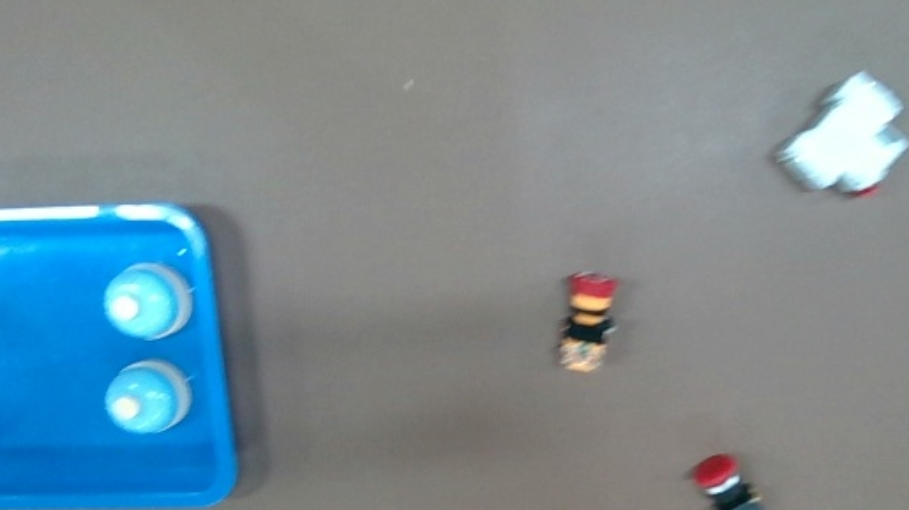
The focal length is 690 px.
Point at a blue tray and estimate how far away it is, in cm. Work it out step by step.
Location: (62, 454)
Edges: (112, 205), (112, 507)
Size in pixels = 507 - 205 = 302 px
True size ≈ 26.8 cm
Depth = focal length × true size / size in pixels = 690 × 26.8 / 302 = 61.2 cm
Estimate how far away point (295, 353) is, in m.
0.599
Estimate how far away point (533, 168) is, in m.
0.560
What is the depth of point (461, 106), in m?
0.553
